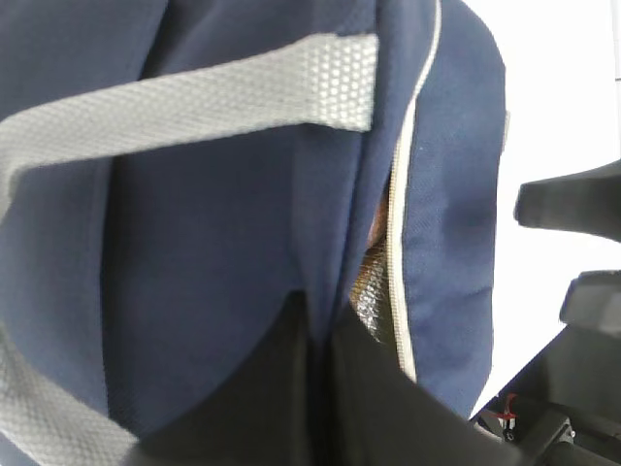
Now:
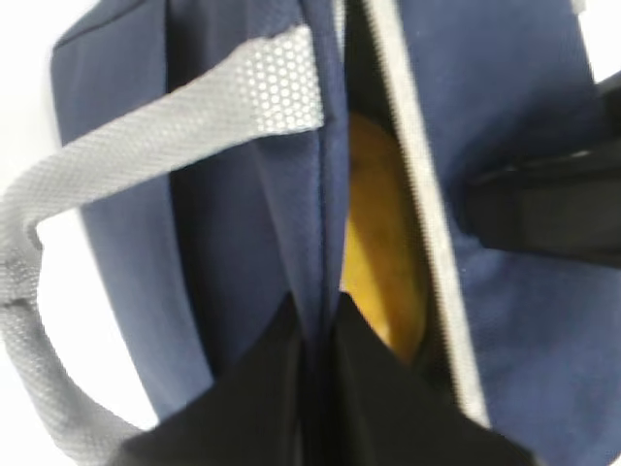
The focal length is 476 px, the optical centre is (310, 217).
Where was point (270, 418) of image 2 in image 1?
on the gripper
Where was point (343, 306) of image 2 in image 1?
on the gripper
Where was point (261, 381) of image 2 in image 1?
on the gripper
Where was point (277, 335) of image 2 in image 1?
on the gripper
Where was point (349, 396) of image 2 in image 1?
on the gripper
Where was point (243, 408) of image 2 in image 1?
on the gripper
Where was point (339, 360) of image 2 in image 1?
on the gripper
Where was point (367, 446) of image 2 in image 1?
on the gripper
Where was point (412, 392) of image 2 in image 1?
on the gripper
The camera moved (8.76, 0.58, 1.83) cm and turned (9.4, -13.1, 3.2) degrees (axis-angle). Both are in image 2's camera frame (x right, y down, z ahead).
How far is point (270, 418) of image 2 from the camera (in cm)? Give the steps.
In image 1: it moves with the camera, so can't triangulate
Depth ≈ 6.5 cm
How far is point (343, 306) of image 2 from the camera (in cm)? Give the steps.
In image 1: it moves with the camera, so can't triangulate
Depth ≈ 10.8 cm
